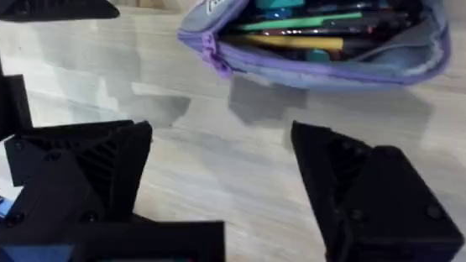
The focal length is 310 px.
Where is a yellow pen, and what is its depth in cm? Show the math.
Pixel: (295, 42)
Endpoints: (244, 41), (342, 44)
Apparent size = √((342 - 244)² + (44 - 41)²) = 98 px
Actual size ≈ 8.5 cm
Depth = focal length × actual size / apparent size = 310 × 8.5 / 98 = 26.9 cm
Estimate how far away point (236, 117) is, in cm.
35.1
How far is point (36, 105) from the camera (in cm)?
48.0
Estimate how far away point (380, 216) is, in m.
0.096
